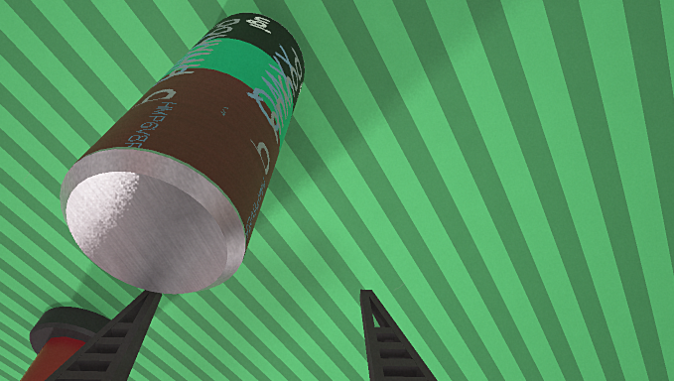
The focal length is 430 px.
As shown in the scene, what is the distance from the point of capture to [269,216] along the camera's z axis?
0.284 metres

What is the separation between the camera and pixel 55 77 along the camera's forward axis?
0.767 ft

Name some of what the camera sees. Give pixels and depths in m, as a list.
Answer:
- can (189, 162): 0.105 m

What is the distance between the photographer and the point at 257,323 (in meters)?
0.355

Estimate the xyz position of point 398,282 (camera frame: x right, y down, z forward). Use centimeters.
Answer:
(4.3, 6.6, 31.1)

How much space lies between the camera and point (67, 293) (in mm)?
351

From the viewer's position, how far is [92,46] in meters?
0.222

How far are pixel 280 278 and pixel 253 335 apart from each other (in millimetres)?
81

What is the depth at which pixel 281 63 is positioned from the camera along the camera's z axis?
18.1 cm

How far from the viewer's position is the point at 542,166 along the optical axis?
24.7 cm

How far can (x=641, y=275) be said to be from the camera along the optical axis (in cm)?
29.0

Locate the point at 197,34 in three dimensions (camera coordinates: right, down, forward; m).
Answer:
(-0.071, -0.079, 0.215)
